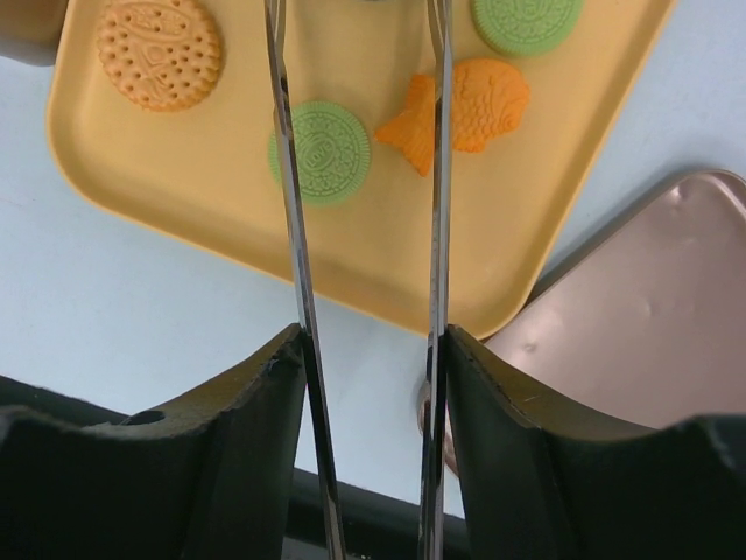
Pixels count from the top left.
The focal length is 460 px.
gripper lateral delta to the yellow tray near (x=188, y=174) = Left: 84 mm.
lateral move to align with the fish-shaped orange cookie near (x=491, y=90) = Right: 46 mm.
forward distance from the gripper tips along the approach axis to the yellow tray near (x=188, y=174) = 86 mm.
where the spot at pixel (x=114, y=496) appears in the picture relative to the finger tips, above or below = Below.
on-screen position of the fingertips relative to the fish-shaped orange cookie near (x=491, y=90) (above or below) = Below.
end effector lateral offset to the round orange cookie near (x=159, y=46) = Left: 87 mm.
